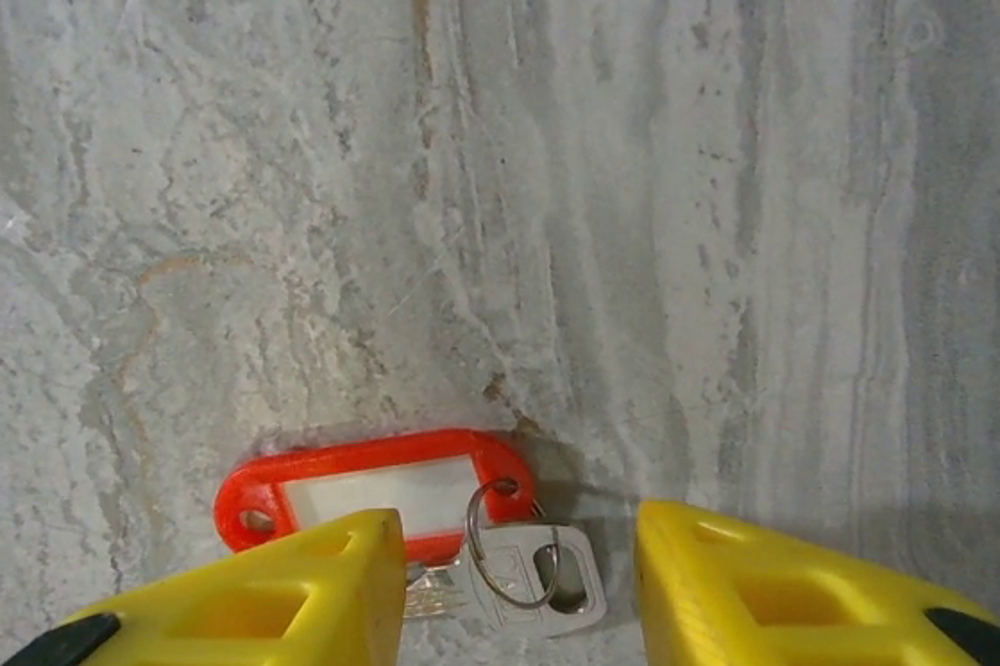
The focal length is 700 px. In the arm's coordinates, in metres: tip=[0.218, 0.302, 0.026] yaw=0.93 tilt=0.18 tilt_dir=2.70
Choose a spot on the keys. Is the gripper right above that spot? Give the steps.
Keys: at (528, 579)
Going straight down, the gripper lands at: (521, 495)
Offset right in the picture: about 0.000 m
Offset up in the picture: about -0.017 m
Picture right, in the arm's axes = (cos(yaw), sin(yaw)) = (cos(0.93), sin(0.93)) = (0.598, 0.802)
Picture up, in the arm's axes = (-sin(yaw), cos(yaw)) = (-0.802, 0.598)
Move = offset right * picture right + offset up * picture up = 0.000 * (0.598, 0.802) + (-0.017) * (-0.802, 0.598) = (0.014, -0.010) m
New position = tip + move = (0.218, 0.302) + (0.014, -0.010) = (0.232, 0.292) m
Distance to move = sqrt(0.014^2 + (-0.010)^2) = 0.017 m
Lined up (within 0.02 m)? 0.017 < 0.02, so yes
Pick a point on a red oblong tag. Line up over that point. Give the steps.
Red oblong tag: at (376, 487)
Going straight down, the gripper lands at: (521, 495)
Offset right in the picture: about -0.022 m
Offset up in the picture: about 0.000 m
Picture right, in the arm's axes = (cos(yaw), sin(yaw)) = (cos(0.93), sin(0.93)) = (0.598, 0.802)
Picture up, in the arm's axes = (-sin(yaw), cos(yaw)) = (-0.802, 0.598)
Move = offset right * picture right + offset up * picture up = -0.022 * (0.598, 0.802) + 0.000 * (-0.802, 0.598) = (-0.013, -0.018) m
New position = tip + move = (0.218, 0.302) + (-0.013, -0.018) = (0.205, 0.284) m
Distance to move = sqrt((-0.013)^2 + (-0.018)^2) = 0.022 m
Lined up before the move (within 0.02 m)? 0.022 >= 0.02, so no
